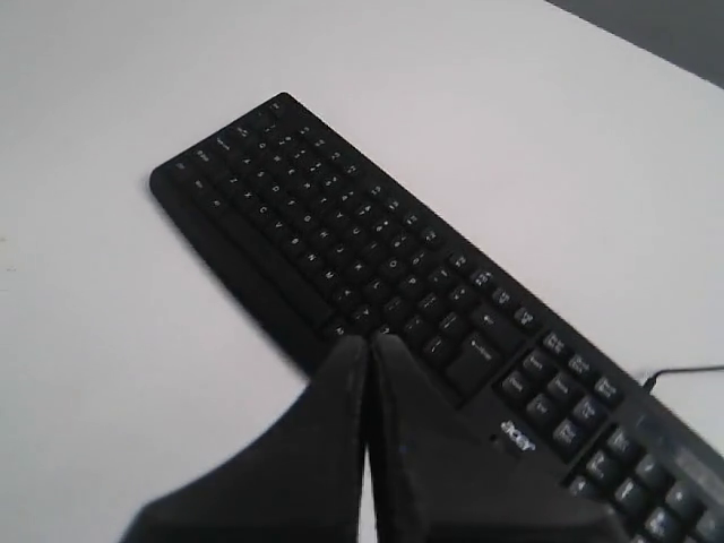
Measured sideways from the fingers, the position of the keyboard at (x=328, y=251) is 0.02 metres left.
The along-axis distance from the fingertips to the keyboard works out to 0.27 metres.
